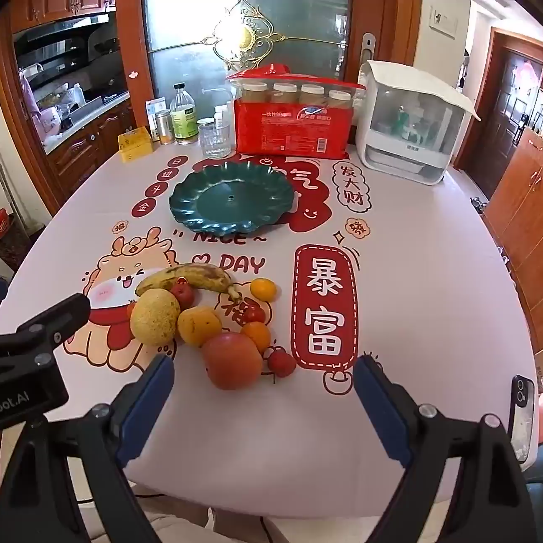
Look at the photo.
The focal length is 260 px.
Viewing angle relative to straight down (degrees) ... 37°
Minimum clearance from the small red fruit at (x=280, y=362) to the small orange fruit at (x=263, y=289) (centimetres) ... 8 cm
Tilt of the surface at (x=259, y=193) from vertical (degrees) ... 86°
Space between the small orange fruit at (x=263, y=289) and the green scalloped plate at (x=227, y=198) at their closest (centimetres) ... 11 cm
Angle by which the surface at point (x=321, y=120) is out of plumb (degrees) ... 0°
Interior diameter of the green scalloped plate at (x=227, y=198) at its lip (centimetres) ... 21 cm
